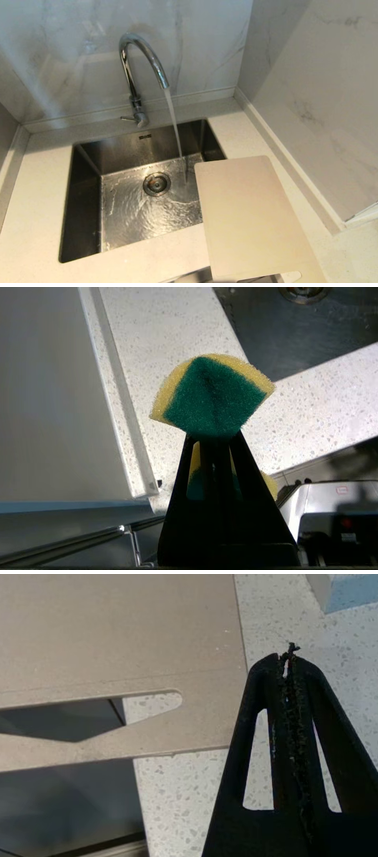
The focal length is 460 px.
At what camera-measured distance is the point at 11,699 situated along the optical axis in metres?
0.36

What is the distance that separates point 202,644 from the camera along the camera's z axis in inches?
14.27

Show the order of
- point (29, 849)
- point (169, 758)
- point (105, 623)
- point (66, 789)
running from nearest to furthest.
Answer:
point (169, 758)
point (105, 623)
point (66, 789)
point (29, 849)

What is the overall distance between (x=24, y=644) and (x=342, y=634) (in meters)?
0.26

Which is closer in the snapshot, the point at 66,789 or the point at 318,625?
the point at 318,625

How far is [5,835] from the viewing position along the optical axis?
88.7 centimetres

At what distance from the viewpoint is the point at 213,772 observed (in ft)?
1.06

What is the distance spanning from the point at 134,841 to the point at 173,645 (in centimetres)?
94.1

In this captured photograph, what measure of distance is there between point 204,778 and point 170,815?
0.03 meters

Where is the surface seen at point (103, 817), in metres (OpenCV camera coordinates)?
(-0.164, 0.200, 0.937)

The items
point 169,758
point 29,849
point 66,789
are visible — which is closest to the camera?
point 169,758

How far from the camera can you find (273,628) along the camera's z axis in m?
0.37

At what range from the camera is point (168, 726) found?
33.8 cm

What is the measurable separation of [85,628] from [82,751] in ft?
0.35

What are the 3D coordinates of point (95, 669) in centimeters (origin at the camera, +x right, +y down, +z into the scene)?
(-7.1, -3.6, 36.3)

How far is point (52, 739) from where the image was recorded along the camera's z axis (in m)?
0.37

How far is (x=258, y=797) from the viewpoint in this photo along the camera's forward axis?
30.1 centimetres

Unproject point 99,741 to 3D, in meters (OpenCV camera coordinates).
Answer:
(-0.063, 0.018, 0.340)

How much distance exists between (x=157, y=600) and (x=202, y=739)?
0.13 meters

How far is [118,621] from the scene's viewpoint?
379 mm

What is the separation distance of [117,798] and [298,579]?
571 millimetres

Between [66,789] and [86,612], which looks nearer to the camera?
[86,612]

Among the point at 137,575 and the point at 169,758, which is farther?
the point at 137,575
